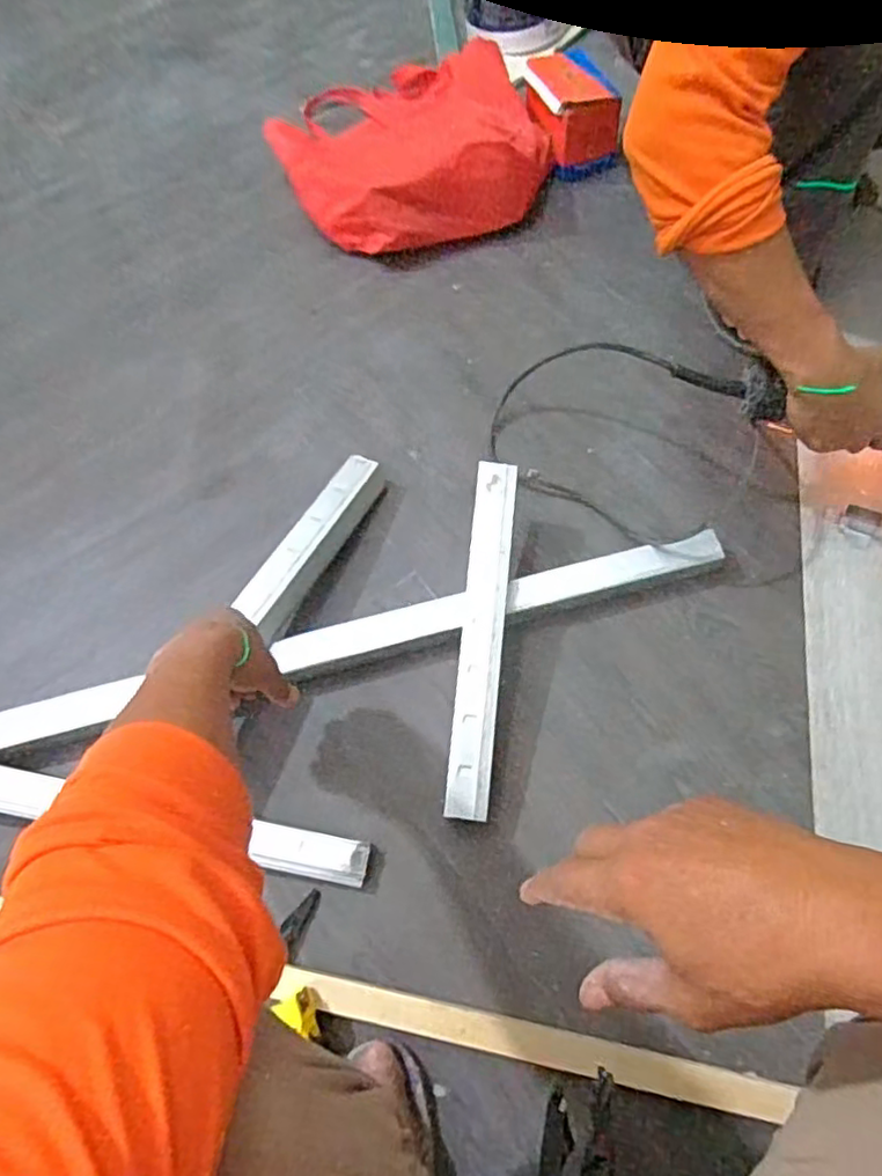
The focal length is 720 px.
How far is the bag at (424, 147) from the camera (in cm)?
103.0
